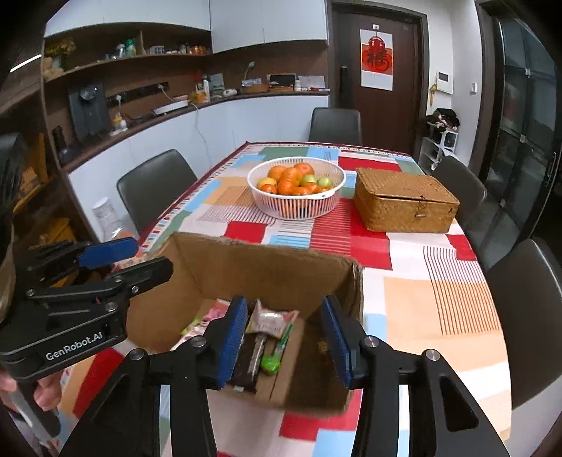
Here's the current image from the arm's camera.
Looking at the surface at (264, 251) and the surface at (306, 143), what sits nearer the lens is the surface at (264, 251).
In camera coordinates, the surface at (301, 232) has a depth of 471 millimeters.
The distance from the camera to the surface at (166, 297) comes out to 248 millimeters.
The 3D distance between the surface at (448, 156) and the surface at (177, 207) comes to 1014 millimeters.
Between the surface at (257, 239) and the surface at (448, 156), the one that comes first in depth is the surface at (257, 239).
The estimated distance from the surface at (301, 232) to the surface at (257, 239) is 97 millimeters.
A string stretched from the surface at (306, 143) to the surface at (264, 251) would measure 940 millimeters.
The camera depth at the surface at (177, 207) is 578 millimeters.
